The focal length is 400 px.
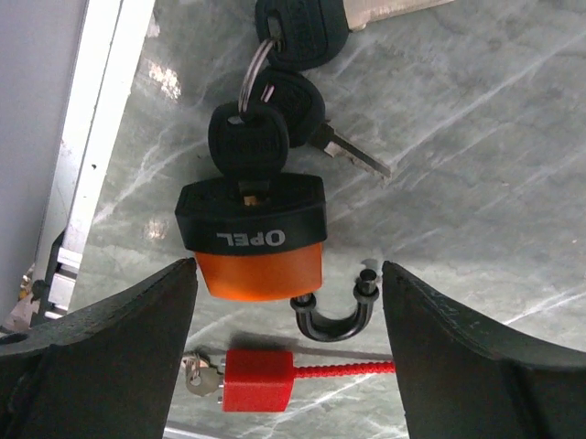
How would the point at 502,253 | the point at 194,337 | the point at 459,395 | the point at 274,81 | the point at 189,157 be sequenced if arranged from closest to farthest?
the point at 459,395, the point at 274,81, the point at 189,157, the point at 502,253, the point at 194,337

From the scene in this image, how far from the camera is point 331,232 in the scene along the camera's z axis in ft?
0.49

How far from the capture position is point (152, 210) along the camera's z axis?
0.476 ft

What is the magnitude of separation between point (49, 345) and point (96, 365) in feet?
0.03

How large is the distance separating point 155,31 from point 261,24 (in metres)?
0.03

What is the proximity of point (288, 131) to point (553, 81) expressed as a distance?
0.08m

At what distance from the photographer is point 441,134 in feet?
0.41

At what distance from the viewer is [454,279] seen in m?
0.16

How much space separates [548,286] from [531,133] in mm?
75

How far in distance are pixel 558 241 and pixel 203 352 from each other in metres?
0.16

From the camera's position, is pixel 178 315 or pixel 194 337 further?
pixel 194 337

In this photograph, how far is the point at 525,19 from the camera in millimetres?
106

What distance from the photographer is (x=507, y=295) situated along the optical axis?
16.6cm

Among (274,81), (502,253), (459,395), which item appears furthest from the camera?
(502,253)

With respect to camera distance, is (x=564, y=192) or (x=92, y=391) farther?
(x=564, y=192)

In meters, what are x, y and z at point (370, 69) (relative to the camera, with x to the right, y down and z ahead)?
(0.023, -0.044, 0.115)

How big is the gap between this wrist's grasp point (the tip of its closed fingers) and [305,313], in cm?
2.2

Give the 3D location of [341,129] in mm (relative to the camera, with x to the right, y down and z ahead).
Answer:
(15, -29, 126)

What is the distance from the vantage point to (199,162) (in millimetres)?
133

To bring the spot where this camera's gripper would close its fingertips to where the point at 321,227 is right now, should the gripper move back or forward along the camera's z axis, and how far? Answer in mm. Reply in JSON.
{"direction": "back", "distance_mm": 25}

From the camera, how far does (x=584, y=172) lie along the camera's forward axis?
132mm

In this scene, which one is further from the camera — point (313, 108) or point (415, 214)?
point (415, 214)

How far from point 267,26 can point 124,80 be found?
0.05 meters

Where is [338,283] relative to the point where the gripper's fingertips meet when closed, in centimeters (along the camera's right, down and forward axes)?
(2.0, 0.8, 1.5)

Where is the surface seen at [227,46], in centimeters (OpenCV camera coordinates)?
(-1.8, -4.9, 11.2)

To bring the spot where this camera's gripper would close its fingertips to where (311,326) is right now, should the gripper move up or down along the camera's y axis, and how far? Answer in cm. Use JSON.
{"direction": "down", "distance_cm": 2.7}

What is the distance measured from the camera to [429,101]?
120 mm
